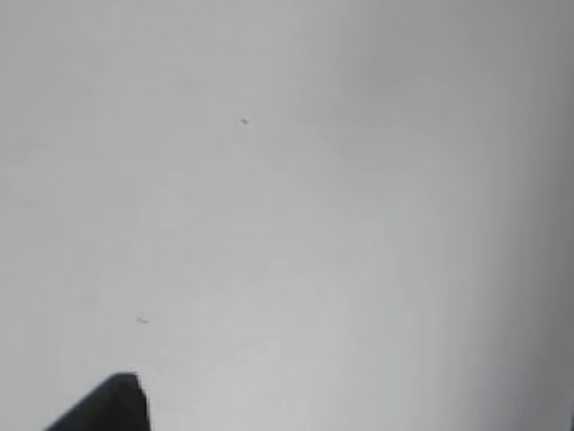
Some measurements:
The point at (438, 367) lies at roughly 32.8 centimeters from the camera.
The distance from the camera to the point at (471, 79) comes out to 31.3 centimeters.
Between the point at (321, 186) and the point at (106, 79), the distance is 9.4 centimeters.
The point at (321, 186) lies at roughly 32.5 centimeters from the camera.
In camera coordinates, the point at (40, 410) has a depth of 34.9 centimeters.
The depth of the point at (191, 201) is 33.1 centimeters.
